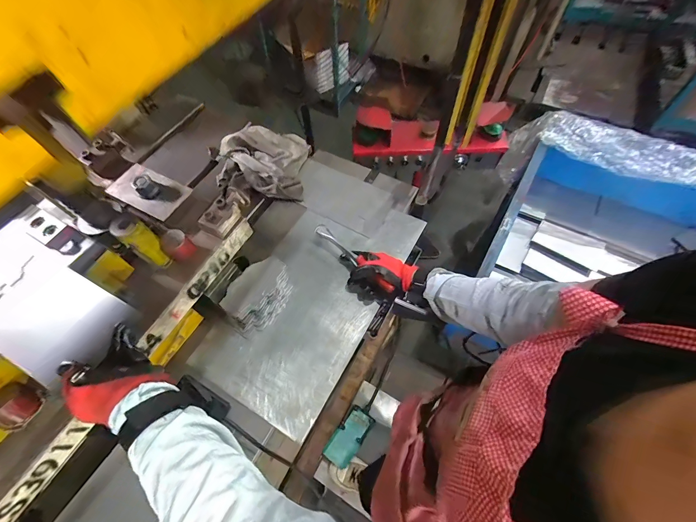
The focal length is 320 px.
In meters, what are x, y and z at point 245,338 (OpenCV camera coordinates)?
(-0.195, 0.147, 0.607)

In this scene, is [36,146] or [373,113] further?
[373,113]

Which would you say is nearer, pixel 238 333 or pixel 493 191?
pixel 238 333

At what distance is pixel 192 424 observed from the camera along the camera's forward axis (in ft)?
1.024

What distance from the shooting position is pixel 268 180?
2.499ft

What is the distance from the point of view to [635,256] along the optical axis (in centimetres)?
135.0

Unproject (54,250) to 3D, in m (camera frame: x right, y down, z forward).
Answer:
(-0.424, -0.015, 0.461)

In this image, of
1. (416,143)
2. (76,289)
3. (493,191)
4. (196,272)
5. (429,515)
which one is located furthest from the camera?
(493,191)

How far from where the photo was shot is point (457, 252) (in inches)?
77.16

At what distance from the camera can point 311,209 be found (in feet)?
2.501

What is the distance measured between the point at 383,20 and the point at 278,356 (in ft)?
7.551

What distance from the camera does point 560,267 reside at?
140.0cm

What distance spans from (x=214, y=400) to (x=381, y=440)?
3.430 feet

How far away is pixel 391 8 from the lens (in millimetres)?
1905

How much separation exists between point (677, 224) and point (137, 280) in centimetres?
197.2

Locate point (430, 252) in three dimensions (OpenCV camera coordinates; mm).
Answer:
(494, -53, 1932)

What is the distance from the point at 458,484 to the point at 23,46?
1.243ft

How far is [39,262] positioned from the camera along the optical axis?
0.453 metres

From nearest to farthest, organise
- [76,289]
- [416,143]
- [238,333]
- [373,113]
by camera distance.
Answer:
[76,289] < [238,333] < [373,113] < [416,143]

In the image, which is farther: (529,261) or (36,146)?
(529,261)

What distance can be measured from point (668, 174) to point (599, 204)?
0.241 m

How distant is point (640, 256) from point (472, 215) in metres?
0.718

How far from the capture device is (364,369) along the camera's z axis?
4.348 ft
